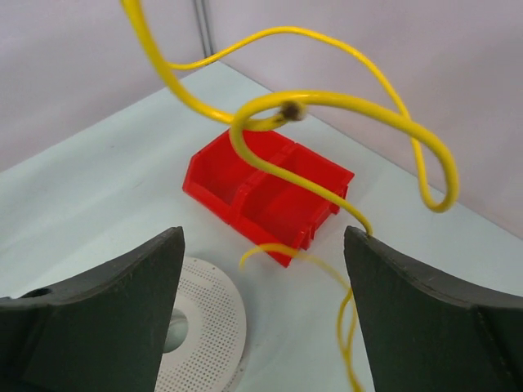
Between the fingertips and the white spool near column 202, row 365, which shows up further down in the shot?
The white spool near column 202, row 365
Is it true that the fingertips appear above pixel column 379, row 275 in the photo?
Yes
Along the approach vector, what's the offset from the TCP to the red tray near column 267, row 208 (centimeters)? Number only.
26.3
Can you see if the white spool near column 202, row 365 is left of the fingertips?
Yes
